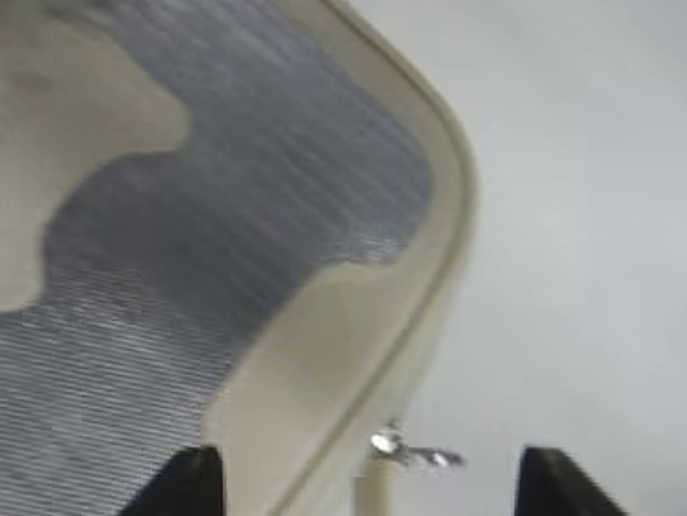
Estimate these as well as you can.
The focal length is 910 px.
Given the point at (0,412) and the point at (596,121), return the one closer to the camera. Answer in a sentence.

In the comparison between the point at (0,412) and the point at (596,121), the closer to the camera is the point at (0,412).

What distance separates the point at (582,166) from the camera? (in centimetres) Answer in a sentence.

The point at (582,166) sits 42.0cm from the camera.

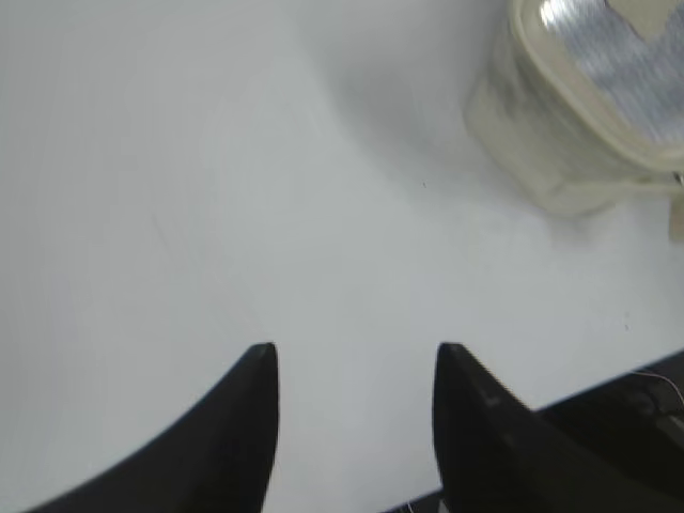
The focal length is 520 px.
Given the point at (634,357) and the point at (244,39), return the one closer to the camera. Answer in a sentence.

In the comparison between the point at (634,357) and the point at (244,39), the closer to the camera is the point at (634,357).

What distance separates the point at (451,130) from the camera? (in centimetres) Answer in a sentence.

The point at (451,130) sits 42.9cm from the camera.

